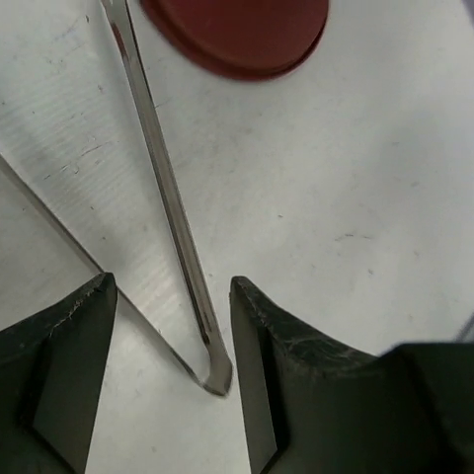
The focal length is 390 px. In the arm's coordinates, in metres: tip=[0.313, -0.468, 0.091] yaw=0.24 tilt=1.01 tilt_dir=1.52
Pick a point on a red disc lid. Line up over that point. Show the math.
Red disc lid: at (255, 39)
Going straight down, the gripper lands at: (122, 277)
Offset right in the image ≈ 0.075 m
Offset up in the image ≈ 0.144 m
Image right, in the arm's axes = (cos(yaw), sin(yaw)) = (cos(0.24), sin(0.24)) = (0.971, 0.238)
Image up, in the arm's axes = (-sin(yaw), cos(yaw)) = (-0.238, 0.971)
Move = offset right × image right + offset up × image up = 0.075 × (0.971, 0.238) + 0.144 × (-0.238, 0.971) = (0.039, 0.158) m
New position = tip + move = (0.313, -0.468) + (0.039, 0.158) = (0.352, -0.310) m
Distance to move = √(0.039² + 0.158²) = 0.163 m
Lined up before moving (within 0.02 m)? 0.163 ≥ 0.02, so no
